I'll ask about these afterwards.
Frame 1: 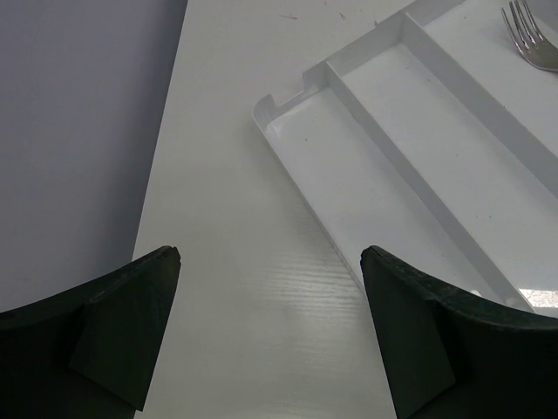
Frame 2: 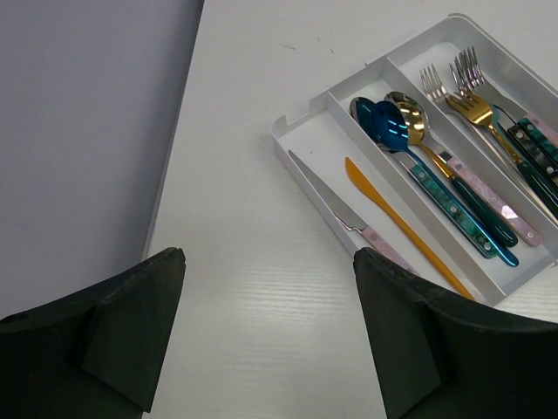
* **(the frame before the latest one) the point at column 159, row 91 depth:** 37.2 centimeters
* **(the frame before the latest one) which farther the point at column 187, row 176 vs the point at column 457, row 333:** the point at column 187, row 176
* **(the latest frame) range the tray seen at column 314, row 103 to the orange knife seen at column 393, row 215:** 14.6 centimeters
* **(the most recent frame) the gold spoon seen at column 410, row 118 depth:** 35.4 centimeters
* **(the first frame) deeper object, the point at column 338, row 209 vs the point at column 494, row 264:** the point at column 338, row 209
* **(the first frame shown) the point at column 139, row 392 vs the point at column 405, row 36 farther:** the point at column 405, row 36
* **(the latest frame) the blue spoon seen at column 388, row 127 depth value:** 34.5 centimeters
